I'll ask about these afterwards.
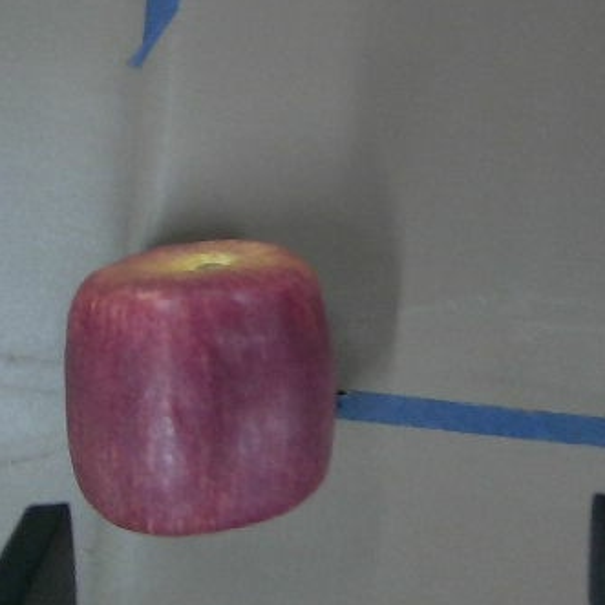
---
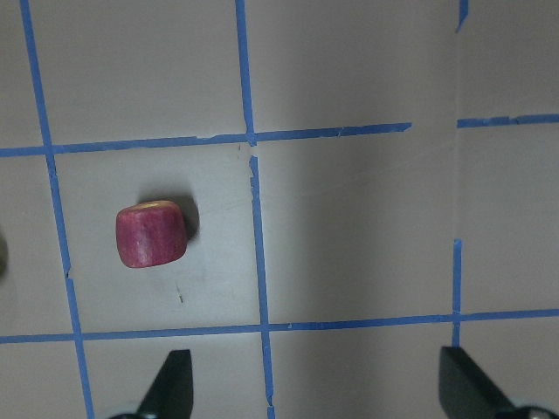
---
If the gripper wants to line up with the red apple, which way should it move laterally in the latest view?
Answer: Left.
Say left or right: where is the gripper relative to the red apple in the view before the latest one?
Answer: Right.
